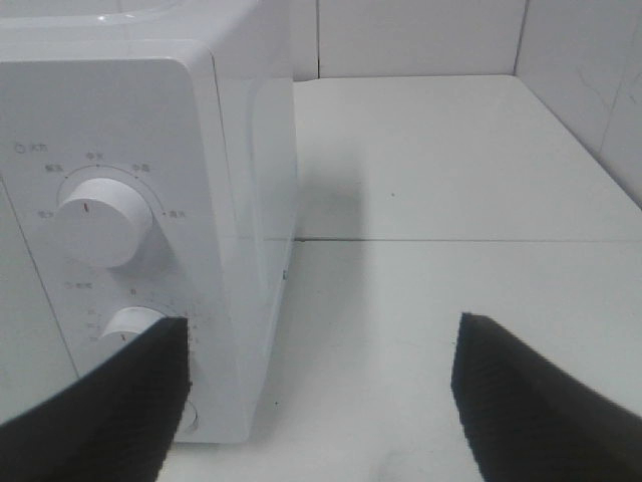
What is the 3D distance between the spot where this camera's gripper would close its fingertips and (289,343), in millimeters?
299

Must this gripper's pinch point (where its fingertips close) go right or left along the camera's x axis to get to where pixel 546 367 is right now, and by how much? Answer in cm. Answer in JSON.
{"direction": "right", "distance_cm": 4.1}

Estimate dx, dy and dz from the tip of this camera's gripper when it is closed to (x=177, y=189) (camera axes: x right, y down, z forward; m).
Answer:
(-0.064, -0.046, 0.101)

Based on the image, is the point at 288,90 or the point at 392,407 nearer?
the point at 392,407

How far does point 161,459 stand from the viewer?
0.339ft

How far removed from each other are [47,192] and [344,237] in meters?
0.348

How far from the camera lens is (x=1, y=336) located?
0.279 m

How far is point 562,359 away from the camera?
39.3cm

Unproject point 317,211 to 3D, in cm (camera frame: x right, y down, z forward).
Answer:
(-0.4, -1.2, 58.5)

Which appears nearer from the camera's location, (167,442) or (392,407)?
(167,442)

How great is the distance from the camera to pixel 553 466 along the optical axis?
77mm

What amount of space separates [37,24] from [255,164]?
13.4cm

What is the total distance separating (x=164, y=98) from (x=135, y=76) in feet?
0.042

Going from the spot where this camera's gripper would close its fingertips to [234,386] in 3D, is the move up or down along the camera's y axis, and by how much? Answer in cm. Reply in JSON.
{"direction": "down", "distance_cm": 6.3}

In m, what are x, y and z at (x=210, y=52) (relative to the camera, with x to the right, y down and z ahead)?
(-0.049, -0.074, 0.221)

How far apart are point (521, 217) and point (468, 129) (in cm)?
26.4

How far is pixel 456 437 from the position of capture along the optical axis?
336mm

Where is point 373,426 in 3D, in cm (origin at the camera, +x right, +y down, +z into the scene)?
(3.6, 13.9, 34.4)

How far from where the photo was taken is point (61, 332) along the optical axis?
10.77 inches

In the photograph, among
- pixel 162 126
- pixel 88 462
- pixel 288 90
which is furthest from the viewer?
pixel 288 90

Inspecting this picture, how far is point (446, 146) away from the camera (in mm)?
735

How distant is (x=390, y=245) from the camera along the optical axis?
527 mm

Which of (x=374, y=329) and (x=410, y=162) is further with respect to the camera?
(x=410, y=162)

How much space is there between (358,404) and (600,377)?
0.183 m

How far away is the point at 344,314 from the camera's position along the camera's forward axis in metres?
0.438

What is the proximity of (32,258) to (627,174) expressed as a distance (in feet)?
2.043

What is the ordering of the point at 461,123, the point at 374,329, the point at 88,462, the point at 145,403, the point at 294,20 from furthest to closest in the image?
the point at 294,20 > the point at 461,123 > the point at 374,329 > the point at 145,403 > the point at 88,462
